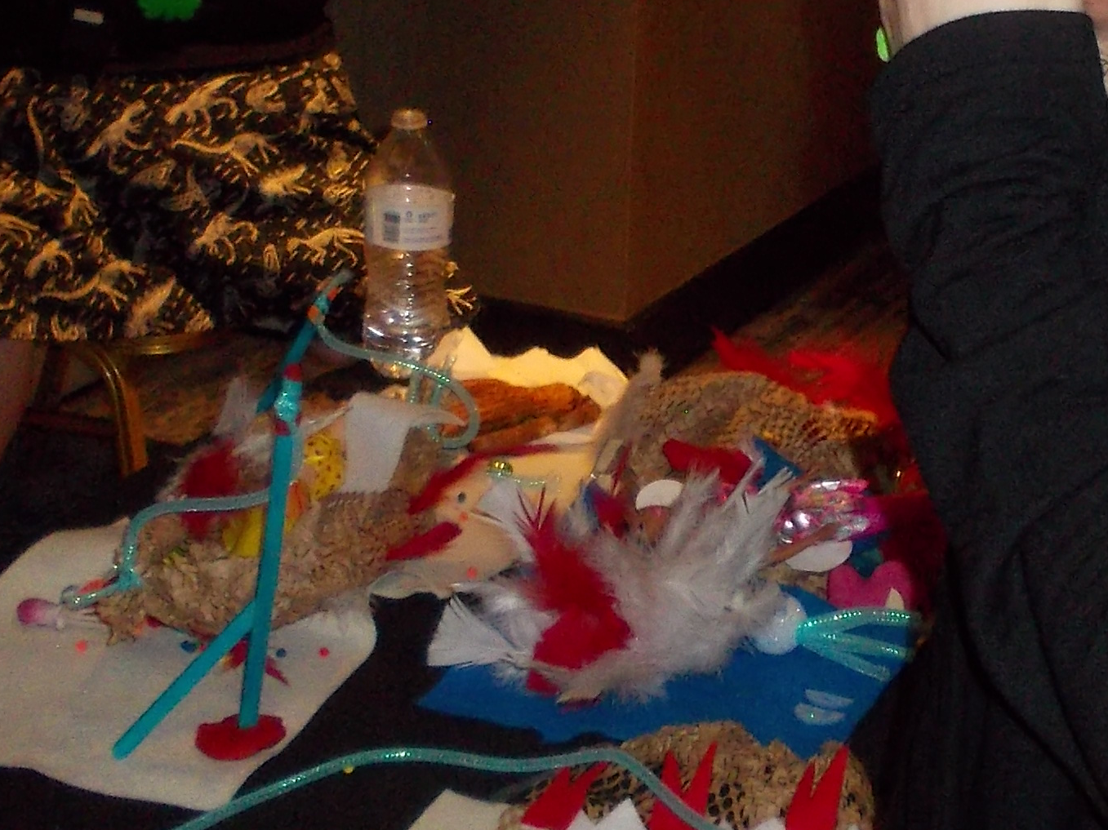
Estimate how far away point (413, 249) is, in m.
1.797
